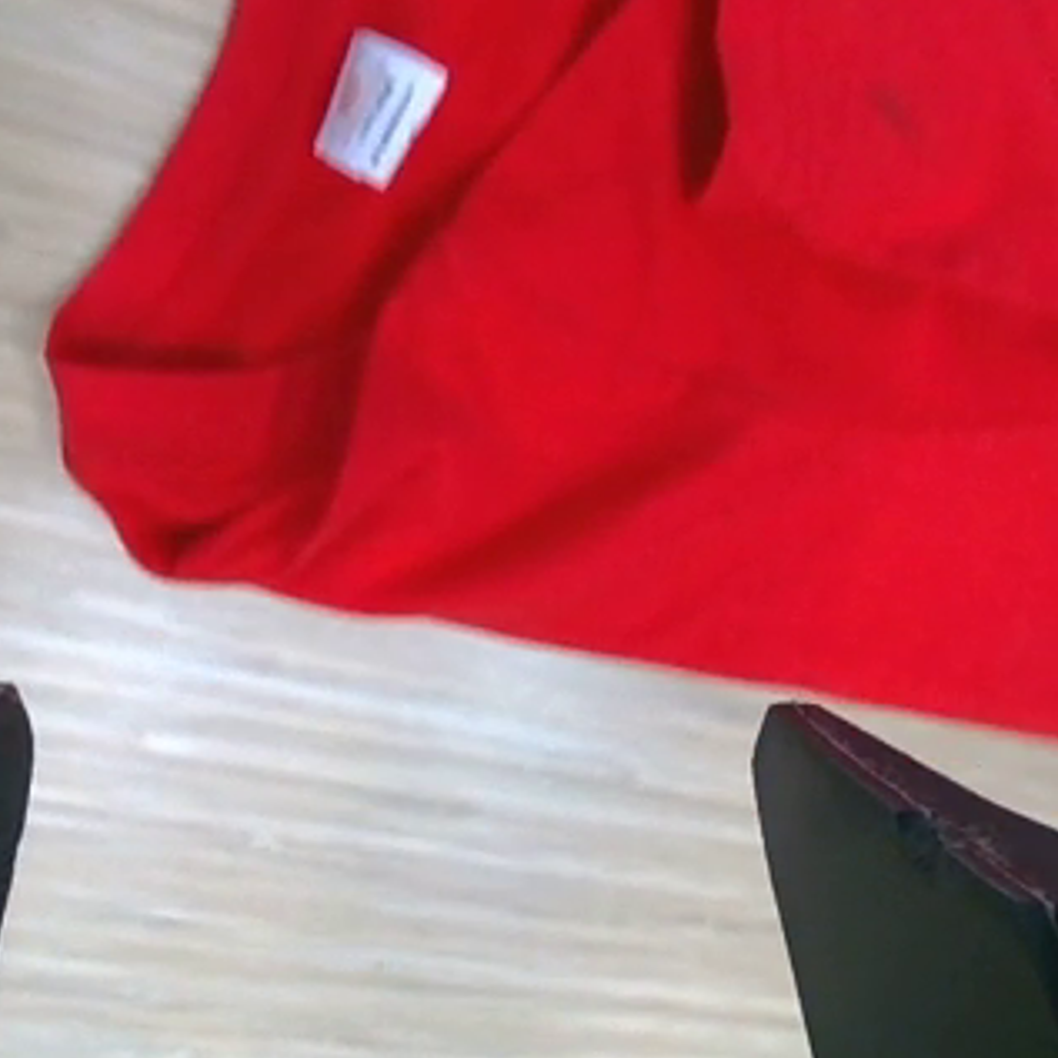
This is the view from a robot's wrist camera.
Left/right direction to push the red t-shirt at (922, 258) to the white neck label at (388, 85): left.
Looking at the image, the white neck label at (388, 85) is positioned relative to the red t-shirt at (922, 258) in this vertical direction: up.
